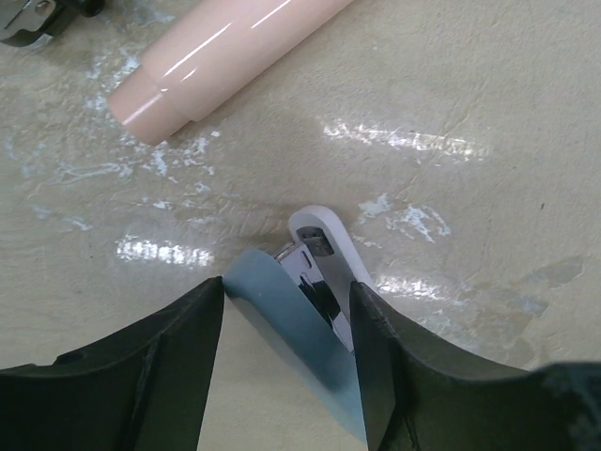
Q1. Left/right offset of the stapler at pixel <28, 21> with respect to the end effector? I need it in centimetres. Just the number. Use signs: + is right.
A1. -8.7

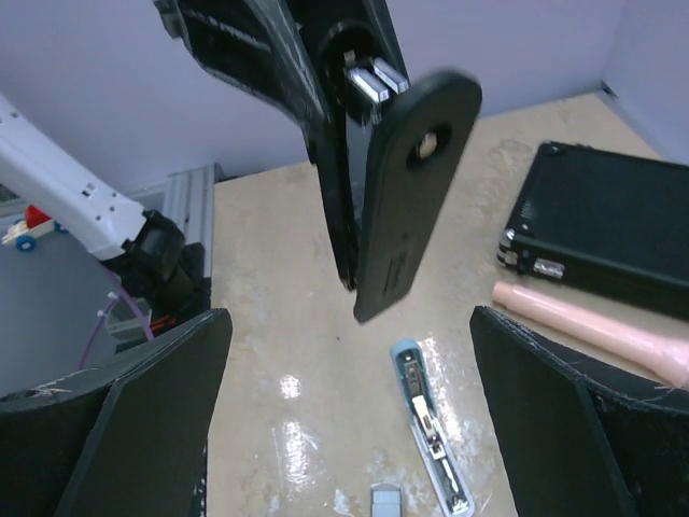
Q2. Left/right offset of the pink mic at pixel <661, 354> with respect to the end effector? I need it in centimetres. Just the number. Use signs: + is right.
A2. 31.3

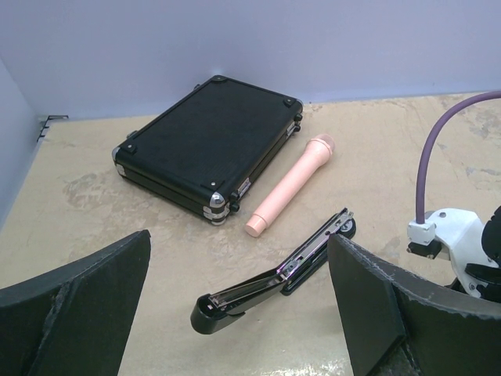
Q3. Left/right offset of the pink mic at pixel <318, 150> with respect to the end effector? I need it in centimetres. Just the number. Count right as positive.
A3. 11.7

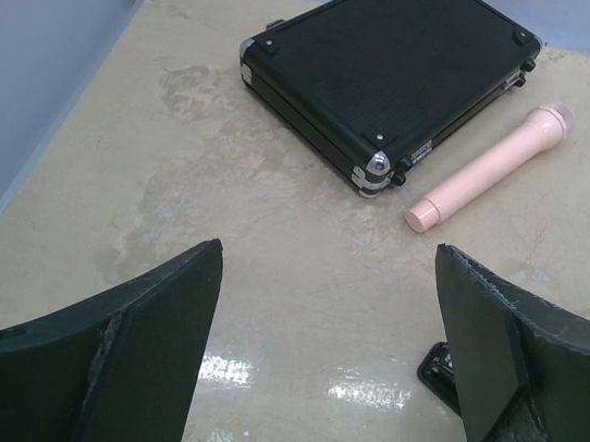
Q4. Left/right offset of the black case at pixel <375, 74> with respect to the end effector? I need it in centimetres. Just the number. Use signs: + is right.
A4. 3.3

